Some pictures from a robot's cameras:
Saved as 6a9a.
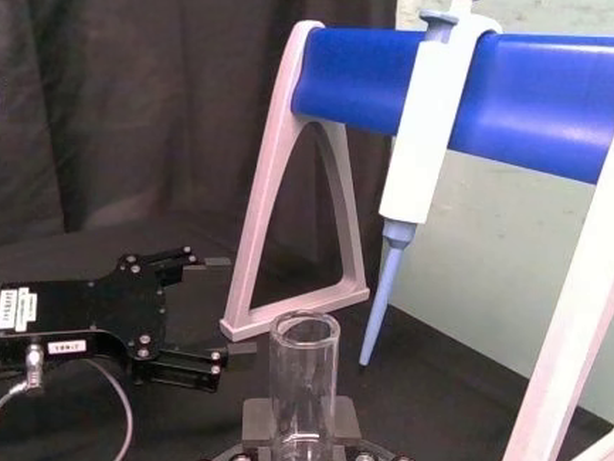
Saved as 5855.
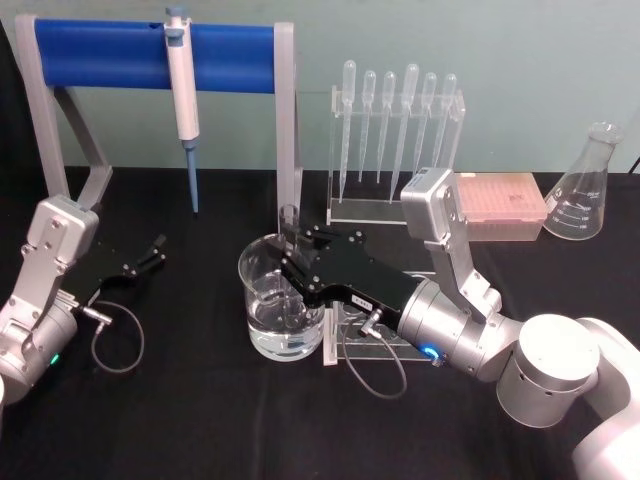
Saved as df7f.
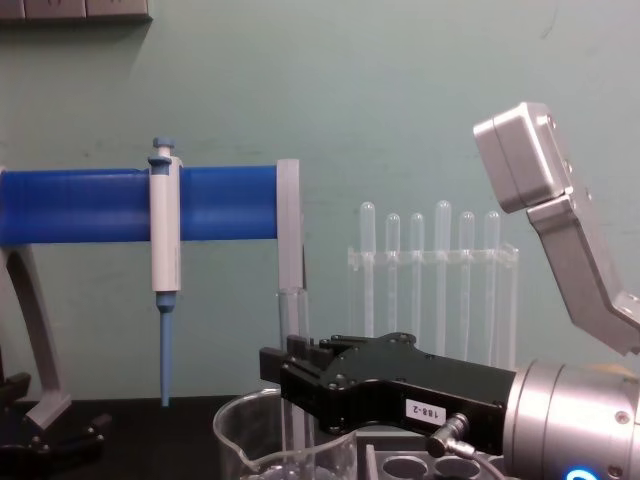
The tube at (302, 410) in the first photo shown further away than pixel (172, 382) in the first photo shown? no
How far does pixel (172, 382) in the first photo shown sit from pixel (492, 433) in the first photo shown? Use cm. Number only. 24.7
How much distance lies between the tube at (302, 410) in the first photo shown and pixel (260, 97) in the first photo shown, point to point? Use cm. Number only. 73.1
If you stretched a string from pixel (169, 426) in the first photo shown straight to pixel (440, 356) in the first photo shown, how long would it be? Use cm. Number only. 24.8
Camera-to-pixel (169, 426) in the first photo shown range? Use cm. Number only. 40.4
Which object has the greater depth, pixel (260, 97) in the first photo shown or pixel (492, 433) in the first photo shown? pixel (260, 97) in the first photo shown
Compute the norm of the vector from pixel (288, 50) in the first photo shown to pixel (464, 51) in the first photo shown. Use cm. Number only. 18.4
